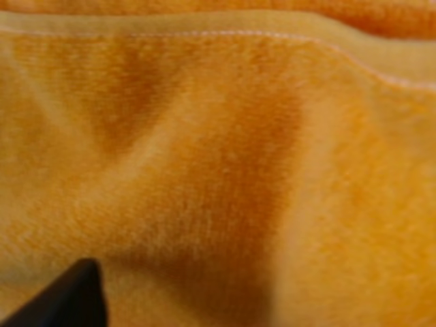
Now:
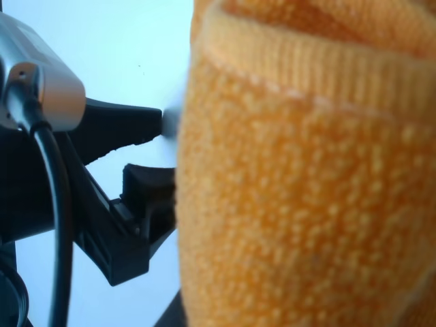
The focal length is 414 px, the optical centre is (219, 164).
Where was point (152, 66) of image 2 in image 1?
out of view
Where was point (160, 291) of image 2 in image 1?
out of view
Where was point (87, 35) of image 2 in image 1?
out of view
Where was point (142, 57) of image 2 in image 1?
out of view
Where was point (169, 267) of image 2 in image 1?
out of view
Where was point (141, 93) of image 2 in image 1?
out of view
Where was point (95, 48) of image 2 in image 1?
out of view
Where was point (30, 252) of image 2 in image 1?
out of view
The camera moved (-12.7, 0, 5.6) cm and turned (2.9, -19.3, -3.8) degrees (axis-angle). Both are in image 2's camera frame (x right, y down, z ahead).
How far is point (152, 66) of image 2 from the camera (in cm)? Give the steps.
In image 1: out of view, so can't triangulate
Estimated depth ≈ 28.3 cm
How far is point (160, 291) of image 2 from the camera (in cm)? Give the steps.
In image 1: out of view, so can't triangulate
Estimated depth ≈ 33.6 cm
